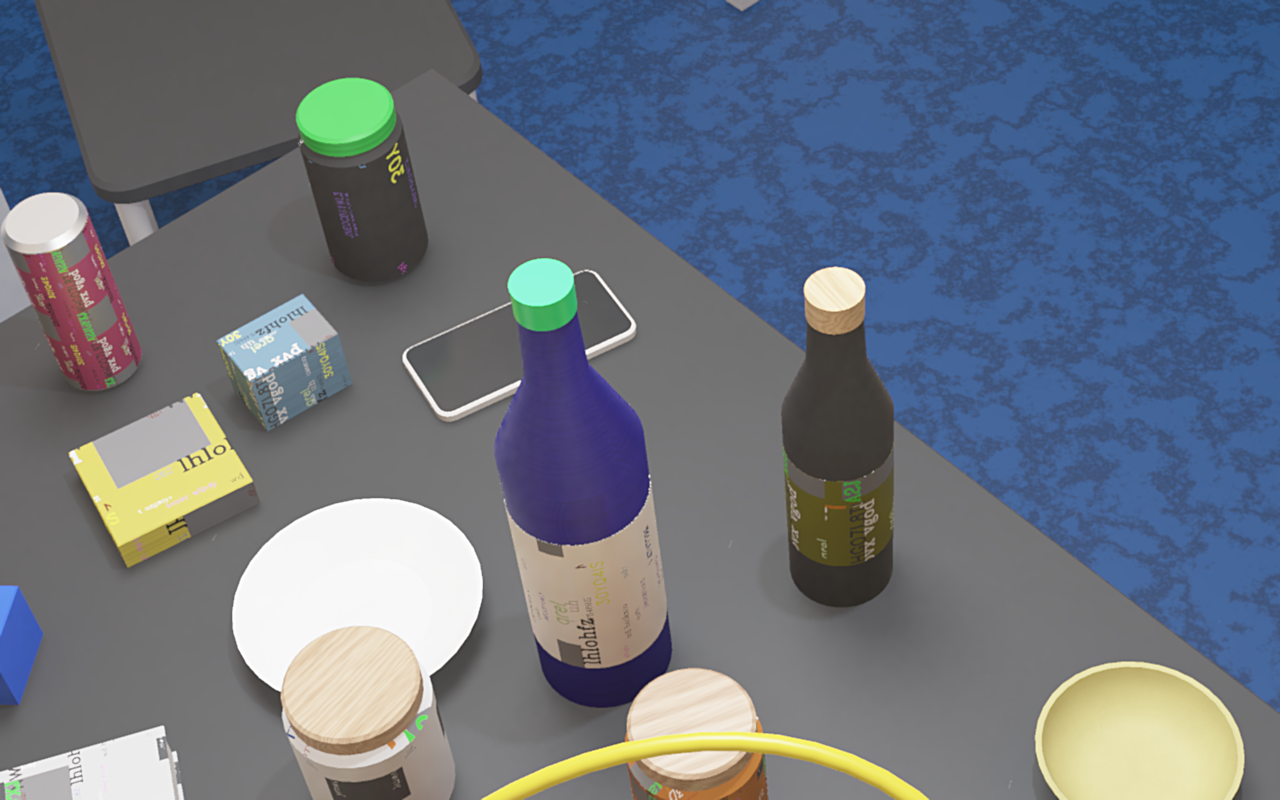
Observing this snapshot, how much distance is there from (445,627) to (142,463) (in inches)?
9.15

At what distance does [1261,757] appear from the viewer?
3.596 feet

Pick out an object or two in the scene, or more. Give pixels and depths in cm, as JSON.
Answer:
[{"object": "phone", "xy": [492, 352], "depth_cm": 132.8}, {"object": "bottle", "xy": [838, 452], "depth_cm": 107.9}]

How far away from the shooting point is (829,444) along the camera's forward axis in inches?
42.43

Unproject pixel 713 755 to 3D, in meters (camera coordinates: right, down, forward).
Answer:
(0.035, 0.170, 0.987)

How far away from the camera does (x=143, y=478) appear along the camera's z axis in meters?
1.264

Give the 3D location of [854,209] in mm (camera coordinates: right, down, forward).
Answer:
(282, -250, 2713)

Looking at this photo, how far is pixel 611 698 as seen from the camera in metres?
1.146

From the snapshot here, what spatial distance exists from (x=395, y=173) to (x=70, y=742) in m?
0.410

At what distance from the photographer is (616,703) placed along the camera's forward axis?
45.28 inches

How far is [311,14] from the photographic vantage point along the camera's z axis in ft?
7.672

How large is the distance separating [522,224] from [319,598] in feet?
1.079

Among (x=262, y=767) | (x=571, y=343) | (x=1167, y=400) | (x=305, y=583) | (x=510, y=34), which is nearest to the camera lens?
(x=571, y=343)

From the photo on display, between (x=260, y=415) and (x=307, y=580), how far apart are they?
0.436 feet

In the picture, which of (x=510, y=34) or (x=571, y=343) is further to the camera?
(x=510, y=34)

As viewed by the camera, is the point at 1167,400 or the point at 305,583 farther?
the point at 1167,400

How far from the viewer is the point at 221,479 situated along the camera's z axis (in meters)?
1.258

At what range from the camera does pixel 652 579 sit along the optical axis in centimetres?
109.7
